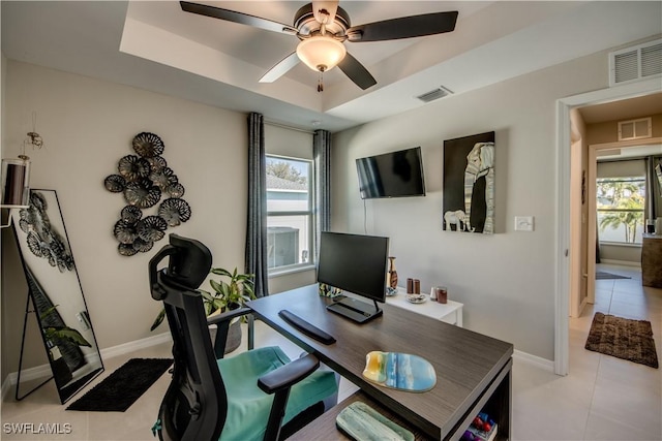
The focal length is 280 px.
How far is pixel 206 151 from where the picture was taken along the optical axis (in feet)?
10.2

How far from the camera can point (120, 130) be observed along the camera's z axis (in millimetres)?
2570

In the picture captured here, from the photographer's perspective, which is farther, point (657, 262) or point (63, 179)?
point (657, 262)

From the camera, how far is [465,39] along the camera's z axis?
206 cm

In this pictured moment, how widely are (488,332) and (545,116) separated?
1981mm

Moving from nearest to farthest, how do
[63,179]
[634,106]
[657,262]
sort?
[63,179] < [634,106] < [657,262]

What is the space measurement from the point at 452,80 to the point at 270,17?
1.62 metres

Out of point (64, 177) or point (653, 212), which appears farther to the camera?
point (653, 212)

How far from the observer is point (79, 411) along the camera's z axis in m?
1.87

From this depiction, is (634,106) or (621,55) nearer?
(621,55)

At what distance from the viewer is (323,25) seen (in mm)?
1553

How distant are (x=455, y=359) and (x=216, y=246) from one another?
9.06 ft

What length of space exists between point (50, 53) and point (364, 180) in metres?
3.03

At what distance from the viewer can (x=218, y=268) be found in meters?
3.25

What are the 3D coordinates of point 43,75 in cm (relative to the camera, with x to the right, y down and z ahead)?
(-230, -116, 224)

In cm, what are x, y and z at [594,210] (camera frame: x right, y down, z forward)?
(364, -14, 388)

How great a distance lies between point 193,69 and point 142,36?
0.38 m

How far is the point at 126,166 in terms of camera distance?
259 centimetres

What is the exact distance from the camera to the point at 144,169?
267 centimetres

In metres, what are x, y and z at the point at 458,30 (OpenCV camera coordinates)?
(0.96, -1.43, 2.10)

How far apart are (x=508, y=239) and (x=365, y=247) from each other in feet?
5.45

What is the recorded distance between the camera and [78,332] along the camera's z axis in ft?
7.30

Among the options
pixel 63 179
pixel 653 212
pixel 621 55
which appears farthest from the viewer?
pixel 653 212
